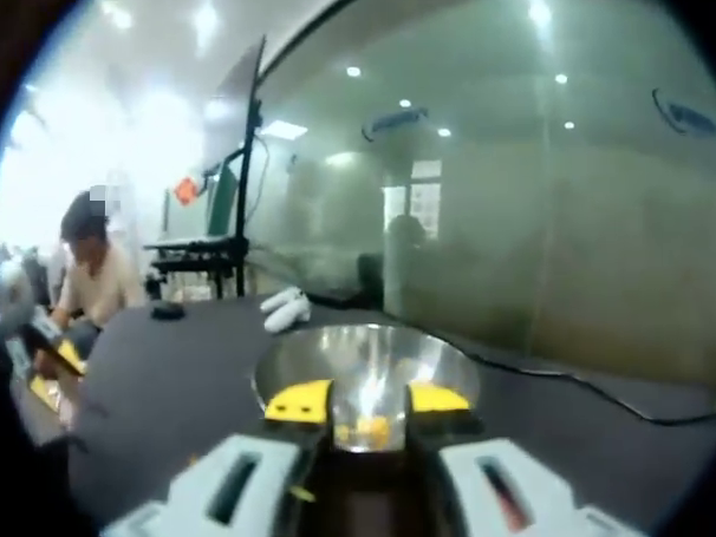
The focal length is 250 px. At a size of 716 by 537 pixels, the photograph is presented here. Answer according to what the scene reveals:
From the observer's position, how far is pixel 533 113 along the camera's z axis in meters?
0.32

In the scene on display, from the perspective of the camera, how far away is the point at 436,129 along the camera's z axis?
50.3 centimetres

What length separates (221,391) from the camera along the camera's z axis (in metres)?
0.26

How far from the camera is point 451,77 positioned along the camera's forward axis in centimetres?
44.0

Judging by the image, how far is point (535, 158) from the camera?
0.34m

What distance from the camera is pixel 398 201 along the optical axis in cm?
61.6

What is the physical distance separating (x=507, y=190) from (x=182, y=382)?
2.083 ft

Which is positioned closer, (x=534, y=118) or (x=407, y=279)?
(x=534, y=118)

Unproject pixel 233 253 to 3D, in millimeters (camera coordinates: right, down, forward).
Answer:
(-451, -55, 817)

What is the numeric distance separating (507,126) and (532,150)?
75mm

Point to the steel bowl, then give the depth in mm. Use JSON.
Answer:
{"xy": [454, 367], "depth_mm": 225}

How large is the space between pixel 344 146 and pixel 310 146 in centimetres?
23.0

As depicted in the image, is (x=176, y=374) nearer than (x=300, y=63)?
Yes

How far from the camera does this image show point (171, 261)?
1336 mm

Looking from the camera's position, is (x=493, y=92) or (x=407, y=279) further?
(x=407, y=279)

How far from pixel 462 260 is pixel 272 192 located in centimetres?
101.5

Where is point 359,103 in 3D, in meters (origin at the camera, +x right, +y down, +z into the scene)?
(0.000, -0.540, 0.682)

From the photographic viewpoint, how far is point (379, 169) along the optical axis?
651 mm
